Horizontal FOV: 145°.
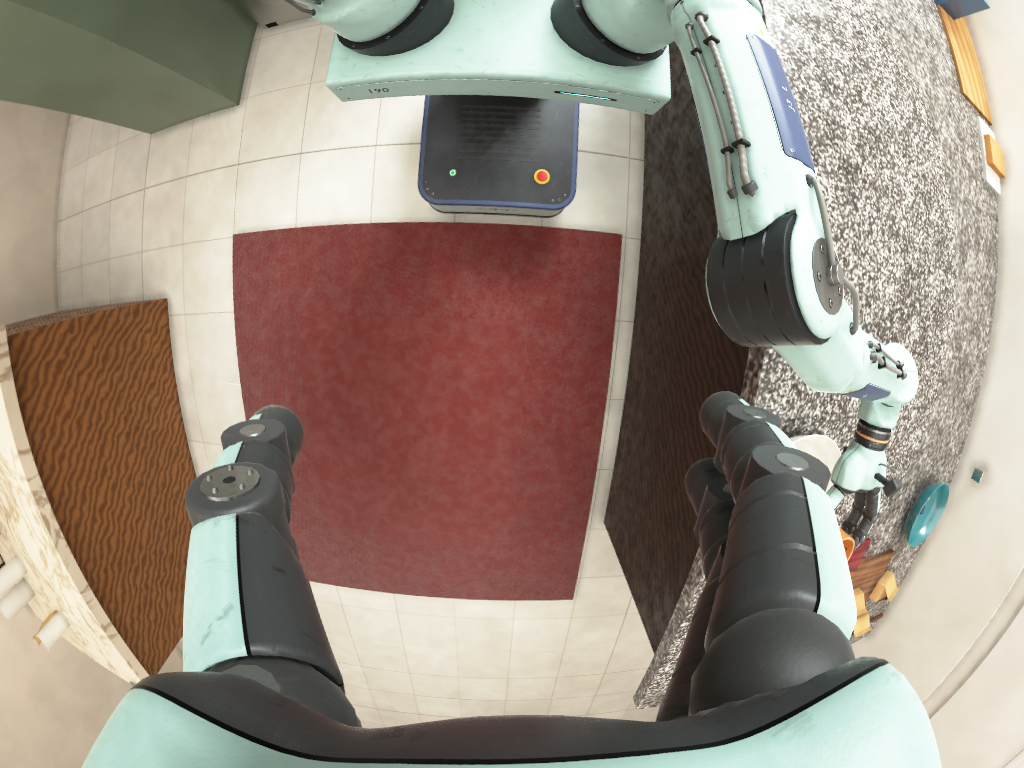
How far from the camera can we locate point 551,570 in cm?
180.9

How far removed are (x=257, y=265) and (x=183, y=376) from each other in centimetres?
71.9

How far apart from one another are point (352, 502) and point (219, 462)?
69.58 inches

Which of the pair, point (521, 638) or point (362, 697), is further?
point (362, 697)

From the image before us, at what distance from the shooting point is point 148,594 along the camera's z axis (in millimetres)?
1127

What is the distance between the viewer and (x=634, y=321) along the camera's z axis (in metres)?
1.495

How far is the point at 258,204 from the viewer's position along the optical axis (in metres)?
1.307

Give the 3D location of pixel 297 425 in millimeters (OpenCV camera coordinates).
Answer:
(-84, 16, 143)

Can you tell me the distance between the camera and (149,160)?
3.858 feet

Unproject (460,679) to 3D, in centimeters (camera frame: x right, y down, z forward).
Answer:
(-33.3, 190.8, 210.8)

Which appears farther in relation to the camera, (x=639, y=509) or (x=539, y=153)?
(x=639, y=509)

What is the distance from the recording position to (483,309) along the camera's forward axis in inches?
57.22

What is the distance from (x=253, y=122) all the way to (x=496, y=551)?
2205 mm

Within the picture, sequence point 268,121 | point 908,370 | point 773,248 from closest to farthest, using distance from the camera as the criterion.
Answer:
point 773,248 → point 908,370 → point 268,121

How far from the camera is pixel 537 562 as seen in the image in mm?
1791

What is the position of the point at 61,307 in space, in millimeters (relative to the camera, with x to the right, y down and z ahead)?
(-2774, -471, 1320)

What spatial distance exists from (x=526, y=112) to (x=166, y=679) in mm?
1342

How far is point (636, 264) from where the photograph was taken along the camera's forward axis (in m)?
1.443

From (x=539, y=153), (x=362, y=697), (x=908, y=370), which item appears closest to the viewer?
(x=908, y=370)

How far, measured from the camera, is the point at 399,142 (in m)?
1.280

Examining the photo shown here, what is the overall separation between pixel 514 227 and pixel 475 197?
0.914 ft

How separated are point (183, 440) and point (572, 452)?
190.6 centimetres

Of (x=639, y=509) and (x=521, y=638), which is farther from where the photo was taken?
(x=521, y=638)
